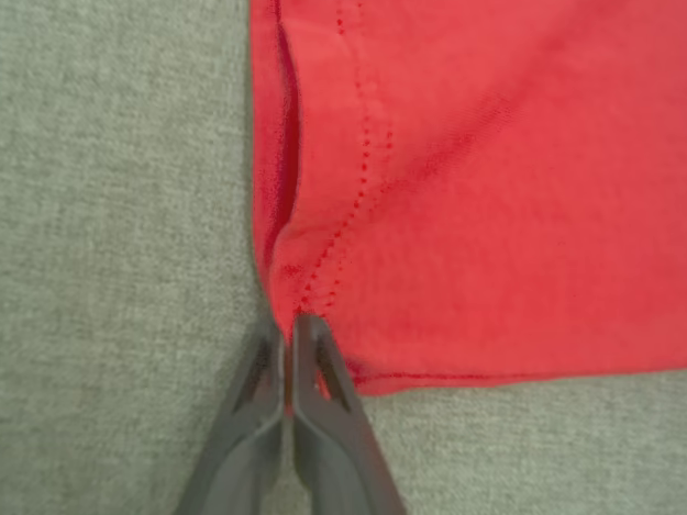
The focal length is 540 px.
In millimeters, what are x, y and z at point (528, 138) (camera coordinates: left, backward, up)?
(-40, -125, 26)

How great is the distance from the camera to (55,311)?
79 millimetres

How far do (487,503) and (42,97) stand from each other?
0.352ft

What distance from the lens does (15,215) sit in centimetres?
8.0

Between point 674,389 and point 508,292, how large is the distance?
4.3cm

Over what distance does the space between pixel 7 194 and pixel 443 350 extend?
0.083 m

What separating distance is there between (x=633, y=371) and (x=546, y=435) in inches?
1.07

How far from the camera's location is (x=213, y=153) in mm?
94

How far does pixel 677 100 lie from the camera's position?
0.470 feet

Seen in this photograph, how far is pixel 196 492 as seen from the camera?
2.48 inches

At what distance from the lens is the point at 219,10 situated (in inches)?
3.98

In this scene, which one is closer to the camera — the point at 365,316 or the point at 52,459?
the point at 52,459

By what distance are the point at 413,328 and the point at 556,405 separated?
3.2cm

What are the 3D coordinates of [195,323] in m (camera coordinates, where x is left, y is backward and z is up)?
(0.025, -0.086, -0.011)

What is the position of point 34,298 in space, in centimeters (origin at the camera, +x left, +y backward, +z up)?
(4.9, -7.9, -0.6)

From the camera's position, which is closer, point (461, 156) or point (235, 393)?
point (235, 393)

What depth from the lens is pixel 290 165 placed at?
3.95 inches

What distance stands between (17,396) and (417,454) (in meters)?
0.068

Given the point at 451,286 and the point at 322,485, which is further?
the point at 451,286

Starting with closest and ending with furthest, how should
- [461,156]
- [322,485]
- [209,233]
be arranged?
[322,485] < [209,233] < [461,156]

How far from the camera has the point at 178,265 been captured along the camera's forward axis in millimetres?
87

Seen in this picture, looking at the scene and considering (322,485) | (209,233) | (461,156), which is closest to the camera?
(322,485)

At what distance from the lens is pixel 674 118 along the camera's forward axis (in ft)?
0.464
